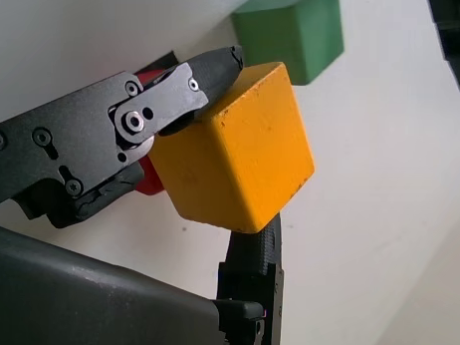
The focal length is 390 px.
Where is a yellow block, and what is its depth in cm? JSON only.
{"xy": [234, 166], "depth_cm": 13.0}
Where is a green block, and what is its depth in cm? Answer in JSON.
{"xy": [290, 23], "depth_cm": 21.5}
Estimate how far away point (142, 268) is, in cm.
26.3
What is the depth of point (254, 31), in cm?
23.7
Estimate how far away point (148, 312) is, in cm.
7.5
